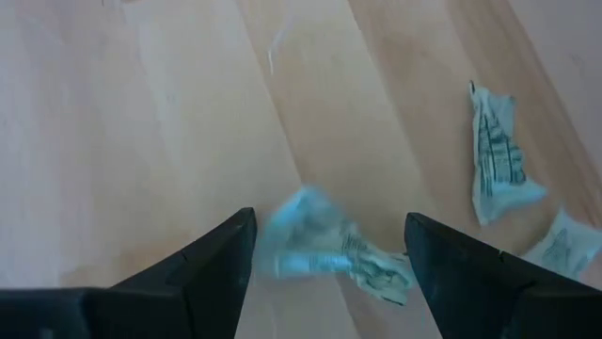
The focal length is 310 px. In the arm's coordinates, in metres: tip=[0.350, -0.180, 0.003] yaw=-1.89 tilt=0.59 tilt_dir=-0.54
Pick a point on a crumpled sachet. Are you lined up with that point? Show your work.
Crumpled sachet: pixel (329, 253)
Going straight down, the gripper lands at: (331, 225)
Offset right in the picture: about -0.003 m
Offset up in the picture: about -0.009 m
Picture right, in the arm's axes = (cos(yaw), sin(yaw)) = (cos(-1.89), sin(-1.89)) = (-0.314, -0.949)
Picture up, in the arm's axes = (-sin(yaw), cos(yaw)) = (0.949, -0.314)
Move = offset right * picture right + offset up * picture up = -0.003 * (-0.314, -0.949) + (-0.009) * (0.949, -0.314) = (-0.008, 0.006) m
New position = tip + move = (0.350, -0.180) + (-0.008, 0.006) = (0.342, -0.174) m
Distance to move = sqrt((-0.008)^2 + 0.006^2) = 0.010 m
Lined up (within 0.02 m)? 0.010 < 0.02, so yes
